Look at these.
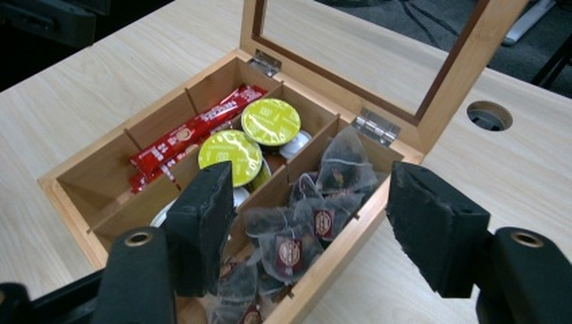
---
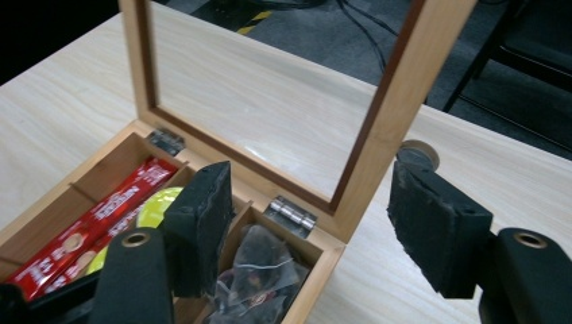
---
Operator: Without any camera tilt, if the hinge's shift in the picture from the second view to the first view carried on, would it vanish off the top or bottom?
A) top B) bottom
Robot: A
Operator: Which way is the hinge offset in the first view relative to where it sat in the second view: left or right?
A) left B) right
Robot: B
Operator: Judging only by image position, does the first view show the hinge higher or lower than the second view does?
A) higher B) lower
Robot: A
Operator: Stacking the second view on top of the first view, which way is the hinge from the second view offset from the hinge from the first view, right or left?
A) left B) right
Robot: A
